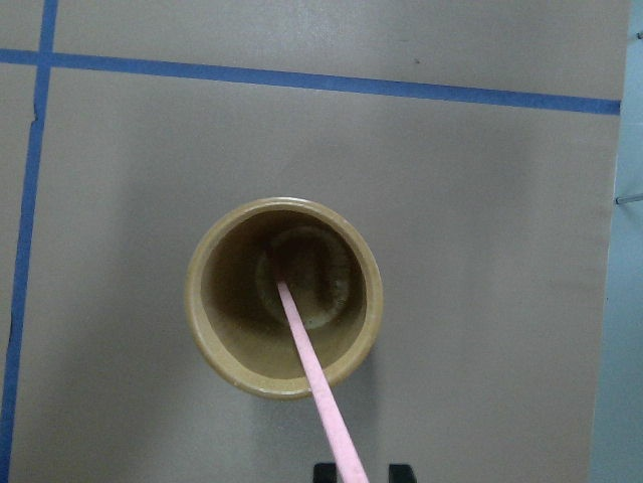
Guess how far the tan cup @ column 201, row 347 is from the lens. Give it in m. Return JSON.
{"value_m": 0.193}
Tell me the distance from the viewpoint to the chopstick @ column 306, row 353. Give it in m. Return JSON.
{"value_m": 0.200}
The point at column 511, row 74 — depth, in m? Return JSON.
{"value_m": 0.318}
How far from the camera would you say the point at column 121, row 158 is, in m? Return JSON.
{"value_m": 0.325}
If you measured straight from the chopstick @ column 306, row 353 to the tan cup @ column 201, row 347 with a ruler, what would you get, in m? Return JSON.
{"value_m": 0.044}
